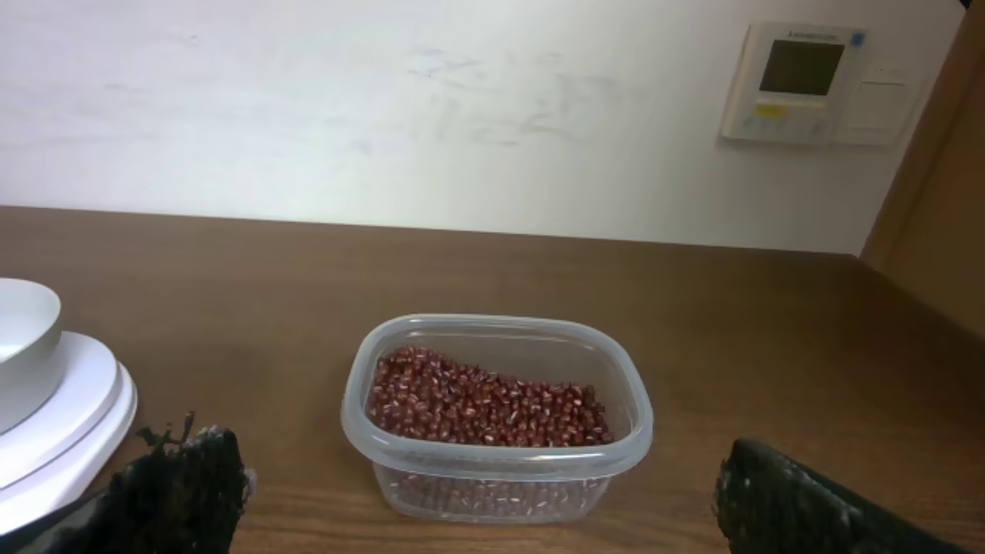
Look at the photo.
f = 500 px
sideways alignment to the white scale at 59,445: 0.228 m left
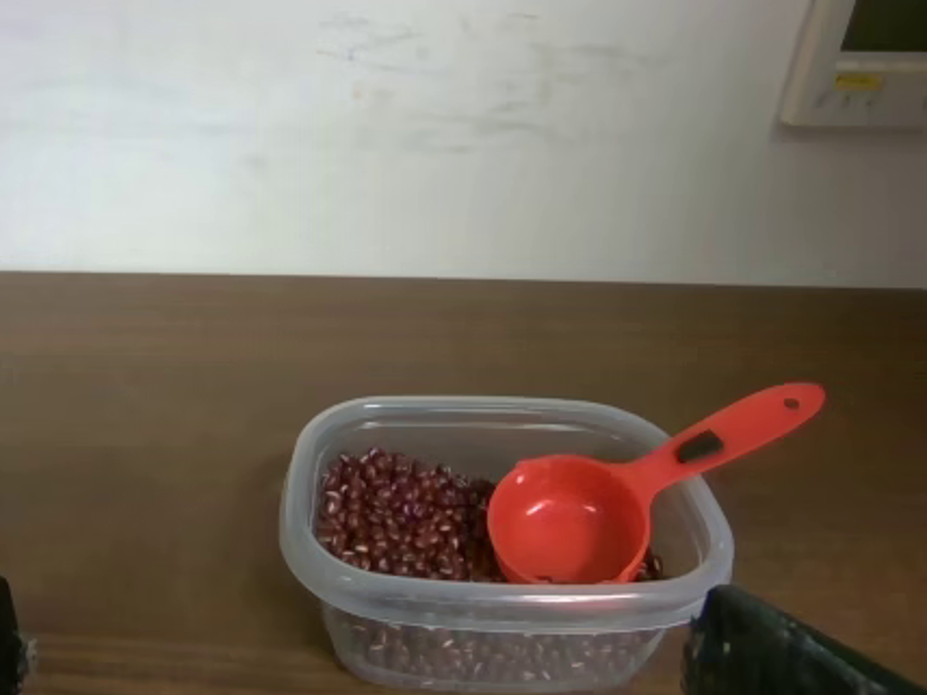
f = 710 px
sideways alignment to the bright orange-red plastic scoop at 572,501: 0.085 m right
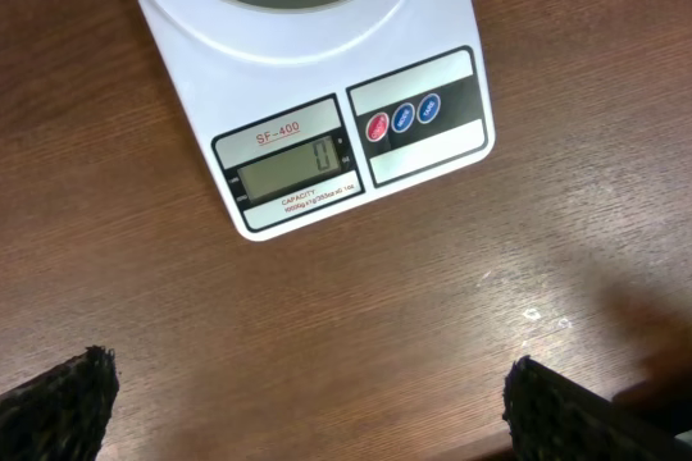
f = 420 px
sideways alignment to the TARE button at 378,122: 0.032 m right
